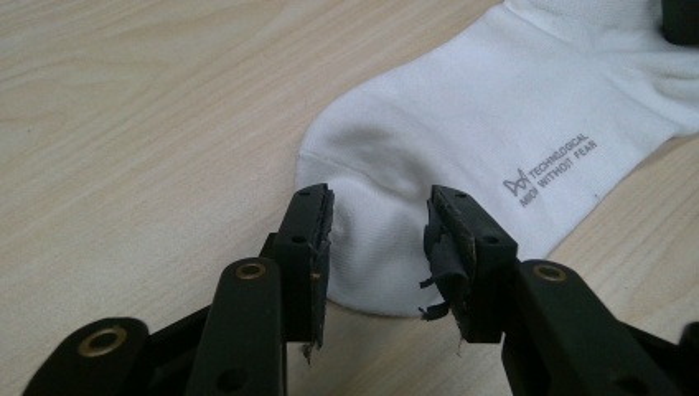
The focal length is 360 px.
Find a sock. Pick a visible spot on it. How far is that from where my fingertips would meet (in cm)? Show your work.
Where the fingertips would meet: pixel (380, 221), depth ≈ 11.4 cm
Sock: pixel (520, 117), depth ≈ 12.3 cm
Ahead = object depth − fingertip depth = 12.3 − 11.4 = 0.9 cm
Right of the fingertips ≈ 4.9 cm
Down from the fingertips ≈ -3.5 cm
Distance = √(ahead² + right² + down²) = √(0.9² + 4.9² + (-3.5)²) = 6.1 cm
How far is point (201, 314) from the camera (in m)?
0.065
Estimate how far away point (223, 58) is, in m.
0.140
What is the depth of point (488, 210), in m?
0.104
